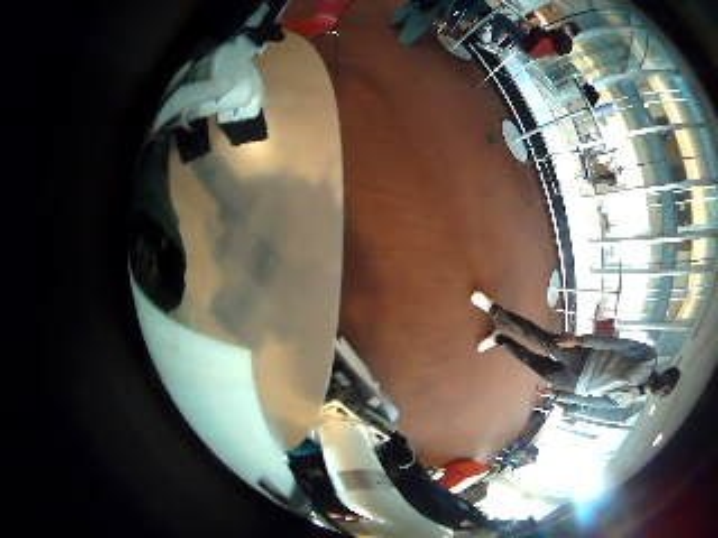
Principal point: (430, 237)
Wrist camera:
Q1. I need to know if the spot at x=440, y=86 is closer than 9 feet to the camera. Answer yes or no.
A1. yes

Q2. From this vantage point, how far off is the spot at x=562, y=180? Roughly is fine.
A2. 7 feet

Q3. From the camera, how far is the spot at x=476, y=332? Roughly is fine.
A3. 4 feet

Q4. I want the one farther from the camera, the spot at x=398, y=90 or the spot at x=317, y=223.
A4. the spot at x=398, y=90

